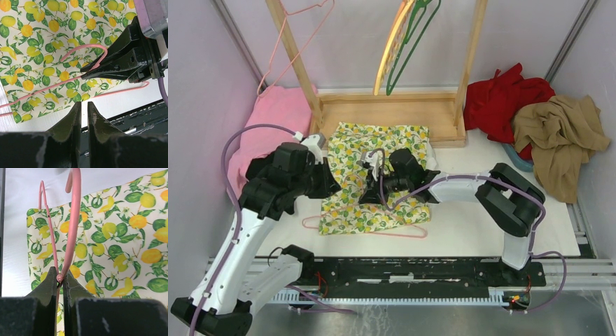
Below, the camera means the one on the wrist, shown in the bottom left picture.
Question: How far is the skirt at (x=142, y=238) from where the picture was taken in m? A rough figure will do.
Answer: It's about 0.22 meters away.

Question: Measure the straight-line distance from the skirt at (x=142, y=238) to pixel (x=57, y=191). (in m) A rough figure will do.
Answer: My estimate is 0.17 meters.

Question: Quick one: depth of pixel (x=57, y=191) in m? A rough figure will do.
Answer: Somewhere near 0.29 meters.

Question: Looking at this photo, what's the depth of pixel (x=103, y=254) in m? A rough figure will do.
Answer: It's roughly 0.22 meters from the lens.

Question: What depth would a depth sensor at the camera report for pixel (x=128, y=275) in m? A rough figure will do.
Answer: 0.21 meters from the camera.

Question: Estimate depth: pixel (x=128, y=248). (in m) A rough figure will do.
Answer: I'd estimate 0.22 meters.

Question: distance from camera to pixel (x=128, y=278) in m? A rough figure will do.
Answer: Estimated at 0.21 meters.

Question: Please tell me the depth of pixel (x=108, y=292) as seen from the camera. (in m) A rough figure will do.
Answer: 0.20 meters.

